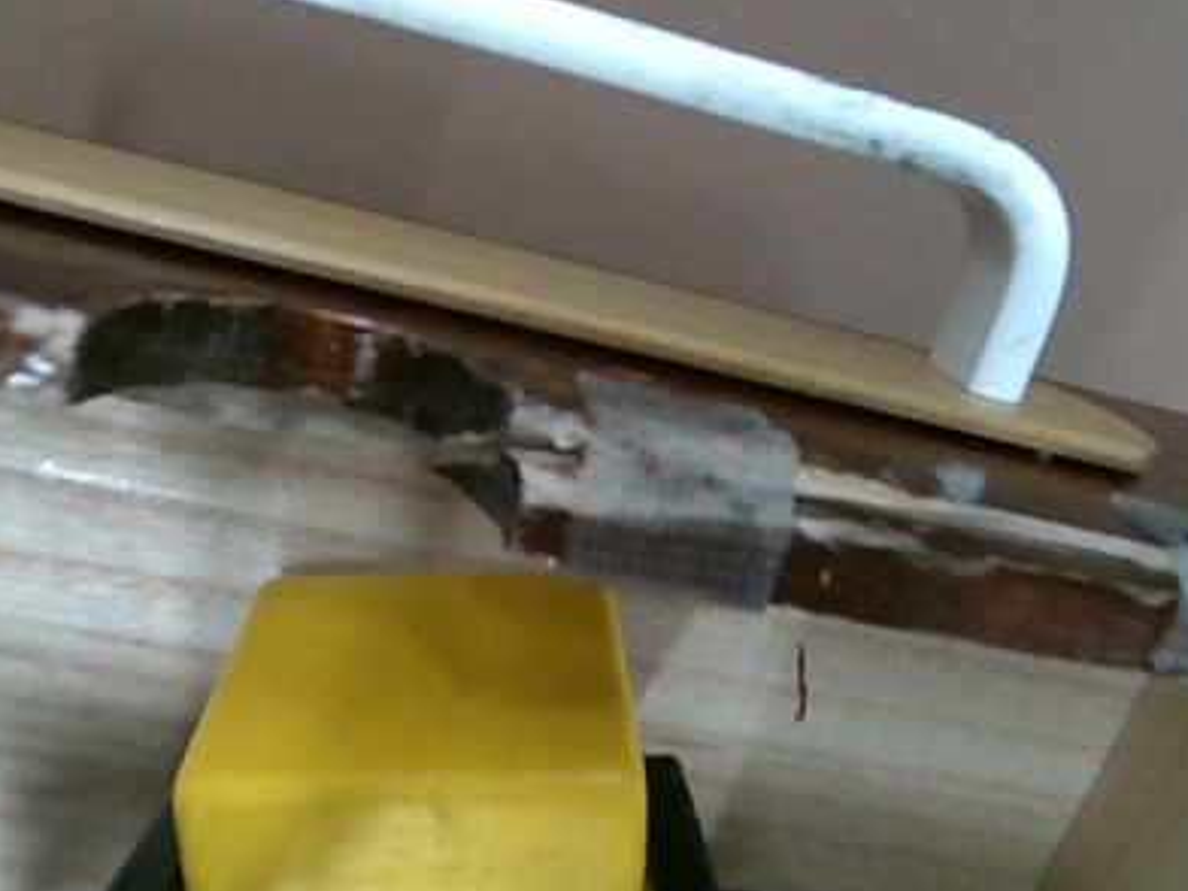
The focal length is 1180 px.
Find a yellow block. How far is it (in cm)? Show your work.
Position in the image: (416, 807)
Opposite edges: (180, 840), (644, 840)
Apparent size = 644 - 180 = 464 px
Real size ≈ 5.1 cm
Depth = focal length * real size / apparent size = 1180 * 5.1 / 464 = 13.0 cm
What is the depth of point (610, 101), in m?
0.27
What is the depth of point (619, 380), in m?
0.12
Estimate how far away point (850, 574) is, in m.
0.11
